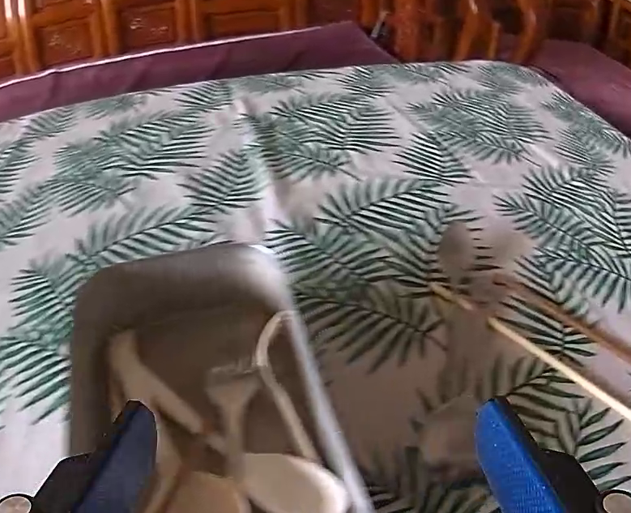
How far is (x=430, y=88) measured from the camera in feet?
2.08

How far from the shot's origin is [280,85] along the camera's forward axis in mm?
624

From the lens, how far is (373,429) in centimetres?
26.1

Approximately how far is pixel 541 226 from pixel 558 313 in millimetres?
106

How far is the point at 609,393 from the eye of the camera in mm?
275

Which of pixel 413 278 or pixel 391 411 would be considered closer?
pixel 391 411

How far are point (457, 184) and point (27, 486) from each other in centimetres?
42.0

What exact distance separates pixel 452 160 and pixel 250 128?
215 millimetres

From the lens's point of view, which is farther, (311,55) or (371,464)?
(311,55)

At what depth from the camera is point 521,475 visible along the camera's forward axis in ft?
0.30

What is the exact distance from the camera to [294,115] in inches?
21.85

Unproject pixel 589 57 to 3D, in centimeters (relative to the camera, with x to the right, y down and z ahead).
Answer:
(76.8, -56.7, 117.4)

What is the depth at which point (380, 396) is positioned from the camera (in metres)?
0.28

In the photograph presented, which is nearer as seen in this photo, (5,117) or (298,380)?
(298,380)

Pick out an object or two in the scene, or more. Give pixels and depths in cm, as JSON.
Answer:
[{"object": "fork", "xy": [230, 397], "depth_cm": 25.6}, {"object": "tray", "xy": [189, 267], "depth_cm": 29.4}]

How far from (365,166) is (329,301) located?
0.18 m

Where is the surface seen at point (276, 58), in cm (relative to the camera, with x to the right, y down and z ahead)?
(-8.4, -42.9, 102.1)

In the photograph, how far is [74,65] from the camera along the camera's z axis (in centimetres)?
106.6
